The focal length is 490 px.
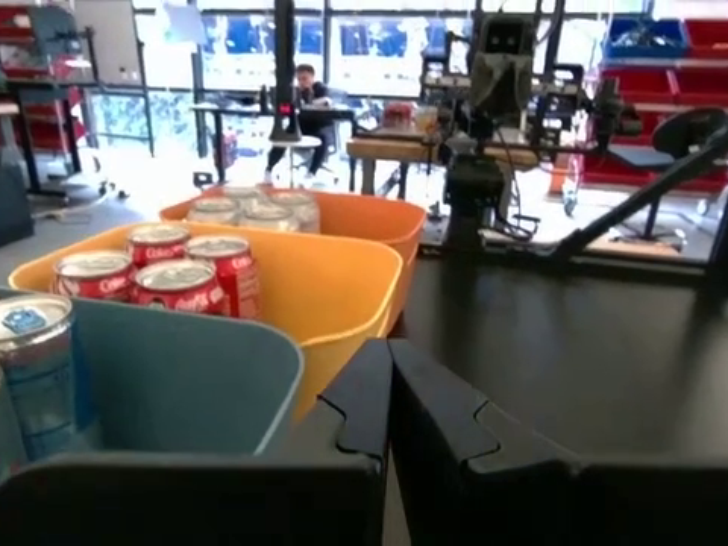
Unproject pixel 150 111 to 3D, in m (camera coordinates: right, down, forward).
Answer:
(-1.841, -1.395, 4.160)

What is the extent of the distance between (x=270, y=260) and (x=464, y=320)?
227 mm

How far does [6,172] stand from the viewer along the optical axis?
2947mm

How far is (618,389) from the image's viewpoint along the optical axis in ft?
1.442

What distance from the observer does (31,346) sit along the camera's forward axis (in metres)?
0.245

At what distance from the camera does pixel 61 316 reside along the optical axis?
26.2 cm

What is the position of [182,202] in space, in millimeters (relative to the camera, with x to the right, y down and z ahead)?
(-202, -79, 540)

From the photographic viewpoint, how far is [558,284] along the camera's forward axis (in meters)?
0.655

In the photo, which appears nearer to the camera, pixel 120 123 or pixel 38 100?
pixel 38 100

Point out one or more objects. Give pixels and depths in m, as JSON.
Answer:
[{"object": "red cans", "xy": [181, 273], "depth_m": 0.349}]

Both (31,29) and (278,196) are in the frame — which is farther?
(31,29)

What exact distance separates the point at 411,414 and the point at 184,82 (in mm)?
4516

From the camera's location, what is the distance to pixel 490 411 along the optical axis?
0.072 meters

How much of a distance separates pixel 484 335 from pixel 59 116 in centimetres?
435.3

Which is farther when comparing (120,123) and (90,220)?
(120,123)

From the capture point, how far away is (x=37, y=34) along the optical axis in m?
3.350

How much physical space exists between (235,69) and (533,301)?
12.836 feet

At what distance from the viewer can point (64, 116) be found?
12.309ft
